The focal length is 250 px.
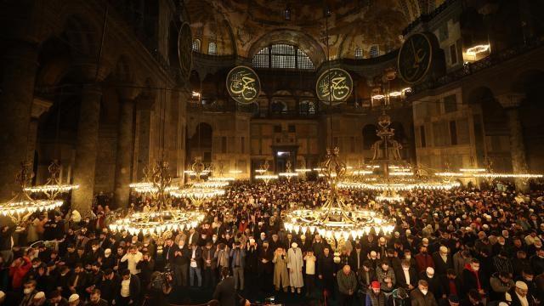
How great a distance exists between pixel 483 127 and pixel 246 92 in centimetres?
1272

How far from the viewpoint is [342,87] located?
9430 mm

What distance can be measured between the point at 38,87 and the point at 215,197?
7791 millimetres

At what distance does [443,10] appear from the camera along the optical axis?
571 inches

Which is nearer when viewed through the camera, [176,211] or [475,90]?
[176,211]

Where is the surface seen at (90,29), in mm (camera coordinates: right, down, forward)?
(-4944, -3369, 6824)

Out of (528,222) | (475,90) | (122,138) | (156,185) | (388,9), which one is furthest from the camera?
(388,9)

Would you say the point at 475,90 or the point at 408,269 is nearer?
the point at 408,269

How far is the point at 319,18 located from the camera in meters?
20.6

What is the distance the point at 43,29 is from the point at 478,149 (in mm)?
17573

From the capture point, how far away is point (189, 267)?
19.0 ft

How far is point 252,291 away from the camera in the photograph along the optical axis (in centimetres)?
549

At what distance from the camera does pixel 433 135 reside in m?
15.0

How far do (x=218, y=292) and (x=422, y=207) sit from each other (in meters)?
7.97

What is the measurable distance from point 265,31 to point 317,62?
5.41 m

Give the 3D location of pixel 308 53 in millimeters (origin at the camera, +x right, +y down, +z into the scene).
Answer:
(3384, -9277, 23469)

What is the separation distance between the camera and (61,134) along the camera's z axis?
12.8 meters

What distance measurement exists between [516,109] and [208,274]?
1470 cm

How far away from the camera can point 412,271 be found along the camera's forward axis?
4.47 meters

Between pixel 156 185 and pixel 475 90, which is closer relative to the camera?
pixel 156 185

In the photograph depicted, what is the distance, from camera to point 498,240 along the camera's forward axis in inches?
208

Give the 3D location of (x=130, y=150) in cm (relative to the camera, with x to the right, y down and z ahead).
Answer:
(-575, -9, 1018)

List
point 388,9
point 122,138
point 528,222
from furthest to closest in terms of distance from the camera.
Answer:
point 388,9
point 122,138
point 528,222
